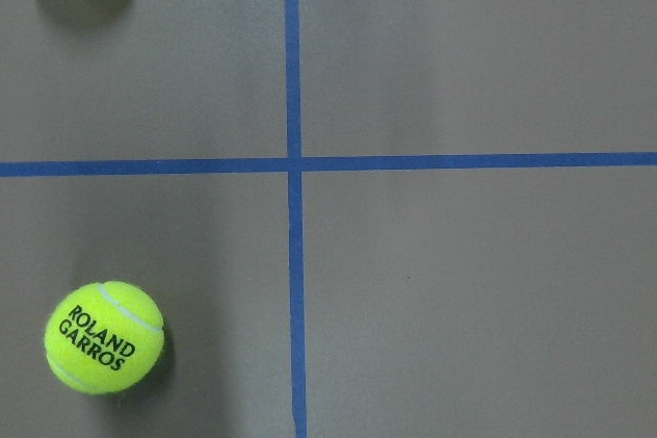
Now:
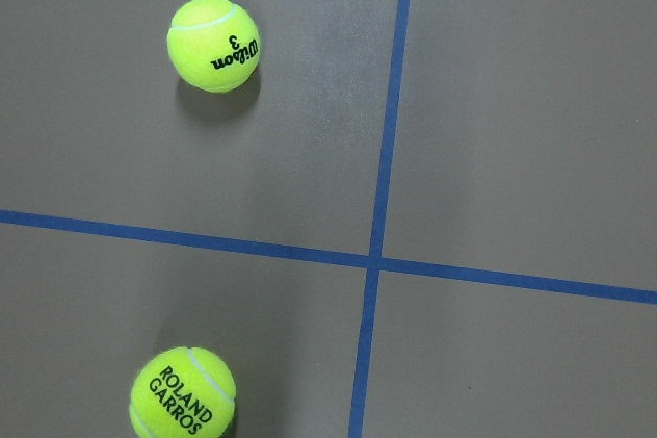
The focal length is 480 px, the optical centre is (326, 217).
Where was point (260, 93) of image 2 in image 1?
out of view
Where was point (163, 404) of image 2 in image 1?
[77, 344]
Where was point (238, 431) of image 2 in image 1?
[177, 357]
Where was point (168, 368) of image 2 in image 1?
[77, 308]
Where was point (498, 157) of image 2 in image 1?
[416, 29]
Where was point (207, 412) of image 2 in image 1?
[128, 345]
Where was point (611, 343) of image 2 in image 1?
[547, 213]
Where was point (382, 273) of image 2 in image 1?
[304, 174]
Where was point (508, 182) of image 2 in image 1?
[430, 56]
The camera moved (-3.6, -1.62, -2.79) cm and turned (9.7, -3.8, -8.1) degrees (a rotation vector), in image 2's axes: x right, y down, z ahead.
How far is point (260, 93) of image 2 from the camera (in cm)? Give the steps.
In image 1: out of view, so can't triangulate
Estimated depth ≈ 39.9 cm
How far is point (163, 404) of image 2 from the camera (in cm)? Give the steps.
In image 1: (77, 344)
Lens distortion: small
Corrected for the turn = (77, 344) rotated by (-9.7, 3.8, 8.1) degrees = (83, 394)
Shift in x = 83 − 163 = -80 px
Pixels from centre = 83 − 326 = -243 px
Depth = (focal length × move right − pixels from centre × move ahead) / shift = (480 × (-3.6) − (-243) × (-2.79)) / (-80) = (-1728 − 677.97) / (-80) = -2405.97 / (-80) = 30.1 cm
